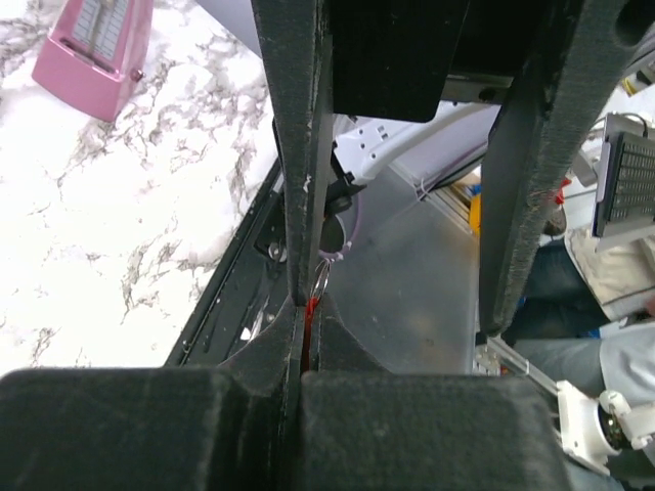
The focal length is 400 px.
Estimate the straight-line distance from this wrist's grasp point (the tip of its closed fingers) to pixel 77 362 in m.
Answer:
0.351

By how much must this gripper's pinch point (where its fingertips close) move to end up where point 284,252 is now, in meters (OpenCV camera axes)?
(-0.061, -0.016, 0.439)

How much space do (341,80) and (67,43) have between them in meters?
0.448

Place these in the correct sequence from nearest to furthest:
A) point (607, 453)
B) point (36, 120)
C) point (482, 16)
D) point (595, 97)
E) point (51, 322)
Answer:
point (595, 97) < point (482, 16) < point (51, 322) < point (36, 120) < point (607, 453)

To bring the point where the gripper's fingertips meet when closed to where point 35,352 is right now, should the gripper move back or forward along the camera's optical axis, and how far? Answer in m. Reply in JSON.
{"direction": "forward", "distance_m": 0.222}

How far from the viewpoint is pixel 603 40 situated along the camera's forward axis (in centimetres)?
8.6

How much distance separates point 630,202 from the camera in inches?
23.79

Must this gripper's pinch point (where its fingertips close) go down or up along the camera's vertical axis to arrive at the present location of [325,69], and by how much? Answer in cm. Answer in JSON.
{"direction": "up", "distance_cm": 6.6}

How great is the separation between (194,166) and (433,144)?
48.4cm

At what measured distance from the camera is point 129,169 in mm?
495

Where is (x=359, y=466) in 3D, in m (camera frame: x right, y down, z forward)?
(0.002, 0.016, 0.029)

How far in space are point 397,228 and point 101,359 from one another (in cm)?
55.7

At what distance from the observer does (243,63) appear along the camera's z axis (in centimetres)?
69.6

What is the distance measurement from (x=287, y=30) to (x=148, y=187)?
0.466 meters

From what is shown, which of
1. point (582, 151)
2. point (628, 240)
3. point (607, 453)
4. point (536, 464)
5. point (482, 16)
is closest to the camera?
point (536, 464)

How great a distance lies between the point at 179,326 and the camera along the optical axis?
46.3cm

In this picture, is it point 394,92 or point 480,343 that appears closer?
point 394,92

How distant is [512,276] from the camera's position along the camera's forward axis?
105 mm

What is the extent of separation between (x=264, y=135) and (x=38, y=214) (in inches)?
13.83

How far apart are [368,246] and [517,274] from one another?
2.024 feet

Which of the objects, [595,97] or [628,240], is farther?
[628,240]

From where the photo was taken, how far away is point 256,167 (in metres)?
0.626

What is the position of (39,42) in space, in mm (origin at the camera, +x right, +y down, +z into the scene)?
(-354, -253, 483)

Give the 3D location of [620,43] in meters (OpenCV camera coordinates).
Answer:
(0.063, -0.045, 0.085)

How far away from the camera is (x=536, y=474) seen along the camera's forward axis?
0.094 ft

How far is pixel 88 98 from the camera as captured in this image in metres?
0.471

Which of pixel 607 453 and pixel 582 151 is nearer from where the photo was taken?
pixel 582 151
